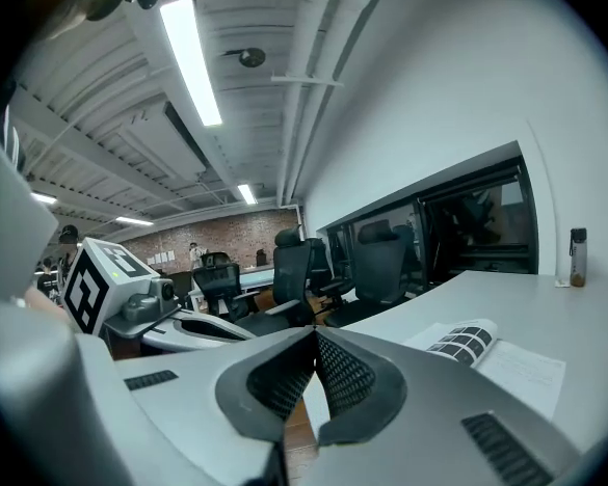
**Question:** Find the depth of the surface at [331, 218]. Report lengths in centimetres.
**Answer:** The surface at [331, 218] sits about 266.1 centimetres away.

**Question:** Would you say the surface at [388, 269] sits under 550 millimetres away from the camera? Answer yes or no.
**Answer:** No.

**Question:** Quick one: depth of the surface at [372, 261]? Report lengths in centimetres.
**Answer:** About 126.8 centimetres from the camera.

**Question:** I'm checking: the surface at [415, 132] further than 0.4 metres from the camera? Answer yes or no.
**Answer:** Yes.

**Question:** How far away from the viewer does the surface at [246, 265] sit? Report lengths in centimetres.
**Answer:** The camera is 447.0 centimetres from the surface at [246, 265].

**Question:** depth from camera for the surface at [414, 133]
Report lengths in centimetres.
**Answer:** Its depth is about 83.5 centimetres.

